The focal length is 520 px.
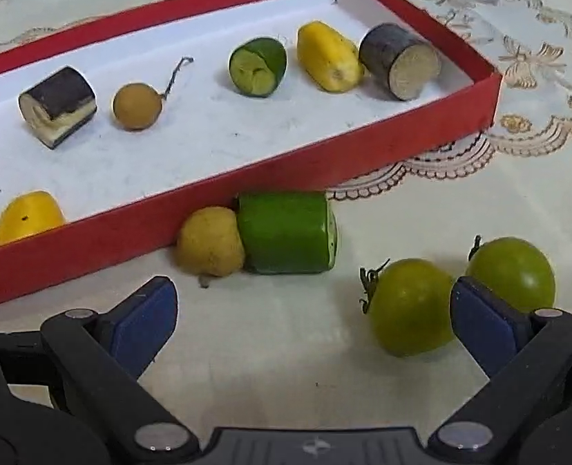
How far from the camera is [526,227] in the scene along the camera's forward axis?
221 millimetres

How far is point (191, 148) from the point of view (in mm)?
271

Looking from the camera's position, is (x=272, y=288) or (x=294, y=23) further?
(x=294, y=23)

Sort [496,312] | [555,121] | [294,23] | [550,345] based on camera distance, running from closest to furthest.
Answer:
[550,345]
[496,312]
[555,121]
[294,23]

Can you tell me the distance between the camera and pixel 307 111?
0.288 m

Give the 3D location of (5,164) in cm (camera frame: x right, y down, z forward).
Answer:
(-16.4, -3.4, 27.0)

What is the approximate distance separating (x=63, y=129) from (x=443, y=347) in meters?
0.225

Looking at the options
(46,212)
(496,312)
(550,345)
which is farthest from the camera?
(46,212)

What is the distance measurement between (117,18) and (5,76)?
0.090 m

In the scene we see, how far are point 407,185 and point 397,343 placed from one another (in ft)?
0.313

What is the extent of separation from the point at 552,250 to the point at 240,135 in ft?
0.557

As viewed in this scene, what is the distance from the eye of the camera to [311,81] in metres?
0.307

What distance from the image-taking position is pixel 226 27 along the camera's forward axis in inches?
13.97

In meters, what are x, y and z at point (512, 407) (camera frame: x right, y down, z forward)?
(0.032, 0.026, 0.066)

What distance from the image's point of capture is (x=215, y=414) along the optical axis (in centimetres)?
17.4

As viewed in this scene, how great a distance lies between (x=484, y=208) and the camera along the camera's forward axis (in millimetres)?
233

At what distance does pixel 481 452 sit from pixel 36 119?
0.281 m

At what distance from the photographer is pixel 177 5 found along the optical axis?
0.335 m

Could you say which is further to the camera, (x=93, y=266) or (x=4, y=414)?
(x=93, y=266)

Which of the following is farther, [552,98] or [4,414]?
[552,98]

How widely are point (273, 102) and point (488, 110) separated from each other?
0.122 m

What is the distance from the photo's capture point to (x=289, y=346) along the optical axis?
7.56 inches

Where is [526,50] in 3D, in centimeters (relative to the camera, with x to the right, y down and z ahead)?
(17.2, -12.6, 32.3)
